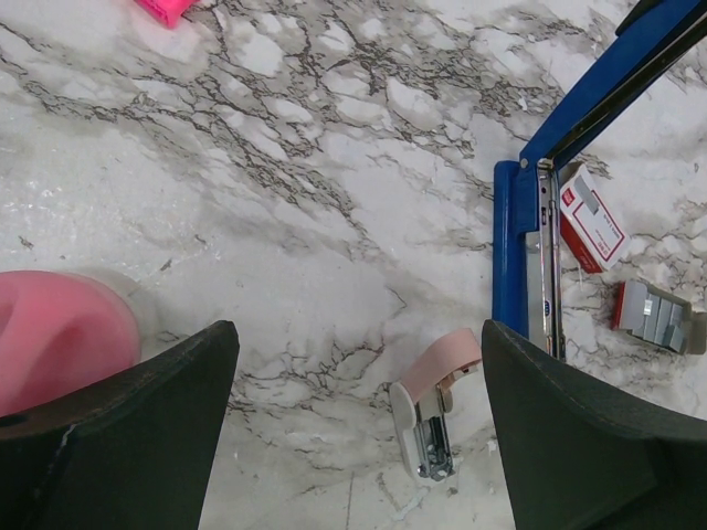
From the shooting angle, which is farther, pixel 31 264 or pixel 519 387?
pixel 31 264

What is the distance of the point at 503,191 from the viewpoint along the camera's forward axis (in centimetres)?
29.3

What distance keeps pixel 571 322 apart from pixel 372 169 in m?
0.176

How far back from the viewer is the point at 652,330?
341 millimetres

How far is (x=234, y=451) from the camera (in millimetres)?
237

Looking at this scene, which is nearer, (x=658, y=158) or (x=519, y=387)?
(x=519, y=387)

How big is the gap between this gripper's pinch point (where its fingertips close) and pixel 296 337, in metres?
0.107

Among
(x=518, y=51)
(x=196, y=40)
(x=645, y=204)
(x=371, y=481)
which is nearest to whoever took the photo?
(x=196, y=40)

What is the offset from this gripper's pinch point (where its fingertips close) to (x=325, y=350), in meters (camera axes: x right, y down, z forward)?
(-0.016, 0.025, 0.107)

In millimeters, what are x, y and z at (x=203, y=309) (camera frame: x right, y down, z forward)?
(-72, 22, 234)

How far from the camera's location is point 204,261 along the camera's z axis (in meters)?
0.235

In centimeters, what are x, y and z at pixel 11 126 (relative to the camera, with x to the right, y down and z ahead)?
(-14.4, -5.8, 20.9)

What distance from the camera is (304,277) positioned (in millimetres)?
253

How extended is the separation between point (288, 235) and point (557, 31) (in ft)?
0.793

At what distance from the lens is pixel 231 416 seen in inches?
9.32

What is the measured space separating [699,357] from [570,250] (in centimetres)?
16.6

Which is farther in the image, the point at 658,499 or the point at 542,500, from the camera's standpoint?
the point at 542,500

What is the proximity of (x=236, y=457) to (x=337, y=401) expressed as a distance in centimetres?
5.7

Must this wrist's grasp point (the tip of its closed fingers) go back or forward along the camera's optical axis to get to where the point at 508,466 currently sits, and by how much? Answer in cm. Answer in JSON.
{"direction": "back", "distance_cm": 3.3}

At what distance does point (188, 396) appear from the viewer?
11.1 centimetres

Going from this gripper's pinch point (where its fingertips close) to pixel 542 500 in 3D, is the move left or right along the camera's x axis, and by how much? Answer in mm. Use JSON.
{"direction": "right", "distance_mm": 36}

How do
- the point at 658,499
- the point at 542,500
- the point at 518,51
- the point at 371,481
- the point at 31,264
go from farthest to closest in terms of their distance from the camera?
the point at 518,51 → the point at 371,481 → the point at 31,264 → the point at 542,500 → the point at 658,499

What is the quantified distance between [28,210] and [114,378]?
147 millimetres

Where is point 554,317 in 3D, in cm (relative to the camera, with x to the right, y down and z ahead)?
(11.8, 3.1, 27.4)

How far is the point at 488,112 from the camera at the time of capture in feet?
0.987

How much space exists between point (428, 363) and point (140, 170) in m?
0.161

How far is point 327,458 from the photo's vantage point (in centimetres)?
25.4
